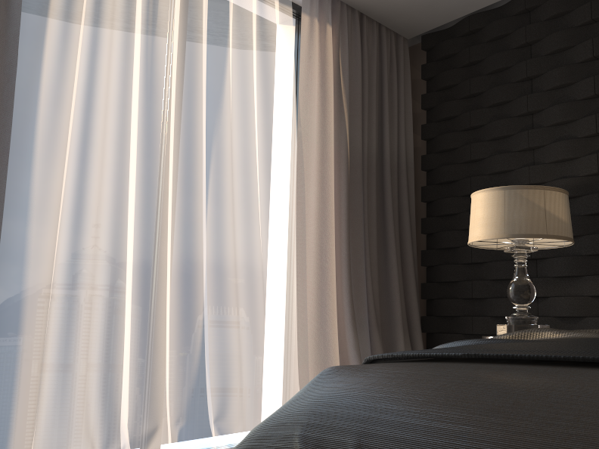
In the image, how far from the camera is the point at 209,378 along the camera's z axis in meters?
2.98

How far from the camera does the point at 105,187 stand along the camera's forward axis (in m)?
2.75

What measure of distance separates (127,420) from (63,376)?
0.97ft

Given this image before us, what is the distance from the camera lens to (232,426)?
10.1 feet

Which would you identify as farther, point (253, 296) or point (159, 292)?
point (253, 296)

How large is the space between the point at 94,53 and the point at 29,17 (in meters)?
0.27

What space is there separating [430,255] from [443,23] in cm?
144

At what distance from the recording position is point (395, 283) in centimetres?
379

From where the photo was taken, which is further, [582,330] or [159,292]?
[159,292]

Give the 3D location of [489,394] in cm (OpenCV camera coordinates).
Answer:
(30, 27, 104)

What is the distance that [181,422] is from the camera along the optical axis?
9.66ft

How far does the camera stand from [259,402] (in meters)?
3.24

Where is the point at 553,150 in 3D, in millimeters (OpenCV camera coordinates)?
(1317, -382, 3324)

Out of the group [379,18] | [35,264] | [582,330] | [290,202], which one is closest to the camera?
[582,330]

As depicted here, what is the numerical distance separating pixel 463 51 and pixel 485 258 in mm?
1266

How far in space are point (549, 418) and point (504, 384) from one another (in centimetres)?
15

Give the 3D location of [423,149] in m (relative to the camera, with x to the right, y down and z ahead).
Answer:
(0.80, -0.49, 4.22)

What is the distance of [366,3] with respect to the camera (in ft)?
12.6

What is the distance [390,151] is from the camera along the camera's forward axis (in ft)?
13.4

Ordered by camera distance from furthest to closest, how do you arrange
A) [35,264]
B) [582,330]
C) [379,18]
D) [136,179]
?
1. [379,18]
2. [136,179]
3. [35,264]
4. [582,330]

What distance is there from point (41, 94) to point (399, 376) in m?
1.93

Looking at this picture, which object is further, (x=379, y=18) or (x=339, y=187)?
(x=379, y=18)

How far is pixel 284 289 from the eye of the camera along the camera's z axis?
3.40m
